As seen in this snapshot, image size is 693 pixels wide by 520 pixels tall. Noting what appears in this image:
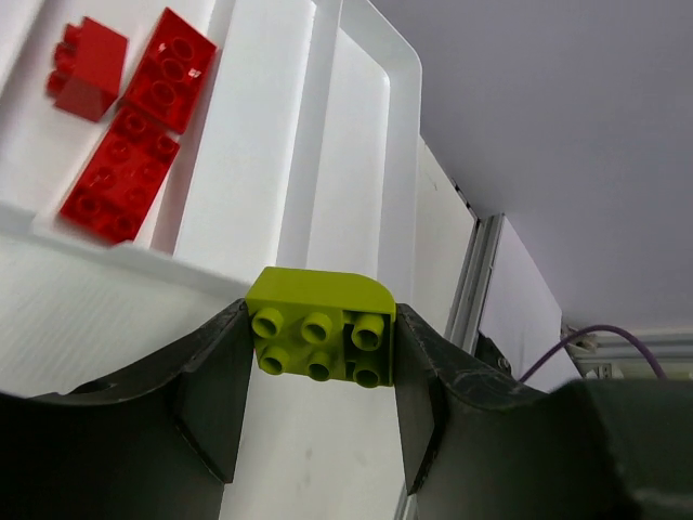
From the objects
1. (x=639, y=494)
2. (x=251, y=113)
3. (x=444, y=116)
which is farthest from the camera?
(x=444, y=116)

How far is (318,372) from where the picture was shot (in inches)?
5.49

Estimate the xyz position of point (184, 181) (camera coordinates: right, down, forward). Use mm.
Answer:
(-78, -42, 216)

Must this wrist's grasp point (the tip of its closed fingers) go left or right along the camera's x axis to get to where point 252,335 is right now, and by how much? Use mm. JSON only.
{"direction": "left", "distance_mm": 22}

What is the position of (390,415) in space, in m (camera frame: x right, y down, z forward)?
(0.041, 0.120, 0.338)

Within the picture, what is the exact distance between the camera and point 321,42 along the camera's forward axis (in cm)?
33.1

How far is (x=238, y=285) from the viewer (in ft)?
0.720

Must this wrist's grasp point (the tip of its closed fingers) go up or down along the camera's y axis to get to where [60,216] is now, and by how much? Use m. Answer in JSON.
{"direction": "up", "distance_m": 0.037}

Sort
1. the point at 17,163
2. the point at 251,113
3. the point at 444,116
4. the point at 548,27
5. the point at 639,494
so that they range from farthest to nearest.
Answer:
the point at 444,116
the point at 548,27
the point at 251,113
the point at 17,163
the point at 639,494

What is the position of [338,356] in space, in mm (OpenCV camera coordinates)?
(0, 29, 135)

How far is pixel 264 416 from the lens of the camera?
25.4 cm

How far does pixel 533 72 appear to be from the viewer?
1.369ft

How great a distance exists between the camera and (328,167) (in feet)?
1.080

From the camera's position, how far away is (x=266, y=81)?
0.970 feet

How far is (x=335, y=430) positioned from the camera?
29.3 cm

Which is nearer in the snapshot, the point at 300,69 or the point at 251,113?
the point at 251,113

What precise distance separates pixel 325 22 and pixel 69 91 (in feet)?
0.728

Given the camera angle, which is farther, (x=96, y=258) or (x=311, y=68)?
(x=311, y=68)

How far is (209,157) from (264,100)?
68 mm

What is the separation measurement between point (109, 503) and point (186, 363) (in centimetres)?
3.1

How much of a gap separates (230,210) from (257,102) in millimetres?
83

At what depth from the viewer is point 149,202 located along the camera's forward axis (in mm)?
201

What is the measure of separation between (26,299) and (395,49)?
35.1 cm

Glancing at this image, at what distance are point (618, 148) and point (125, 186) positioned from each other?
0.479 meters

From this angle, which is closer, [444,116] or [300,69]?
[300,69]

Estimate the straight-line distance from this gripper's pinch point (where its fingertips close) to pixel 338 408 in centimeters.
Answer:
17.2

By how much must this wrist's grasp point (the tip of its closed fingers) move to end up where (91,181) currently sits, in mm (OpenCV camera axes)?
(-103, -53, 35)
